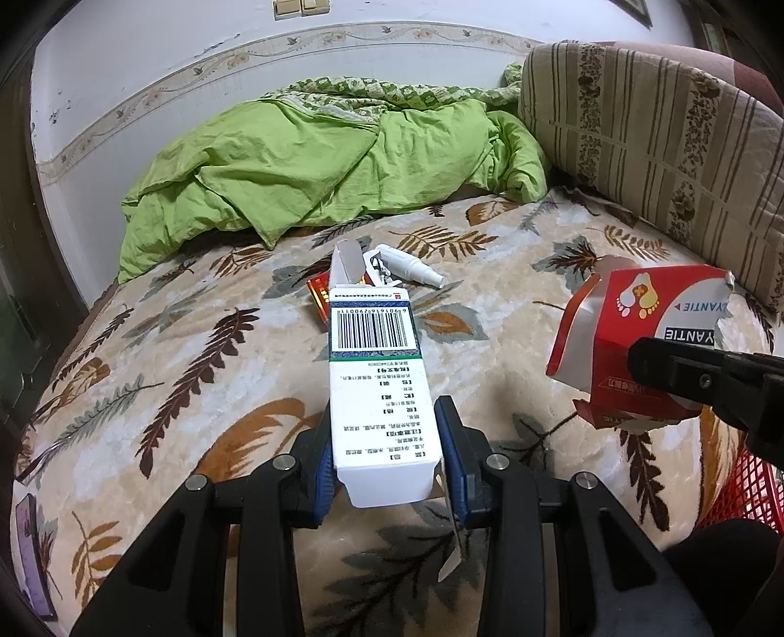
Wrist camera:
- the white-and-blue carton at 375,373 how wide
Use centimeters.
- Roughly 3.3cm.
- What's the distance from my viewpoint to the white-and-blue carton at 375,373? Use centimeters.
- Roughly 10.3cm.
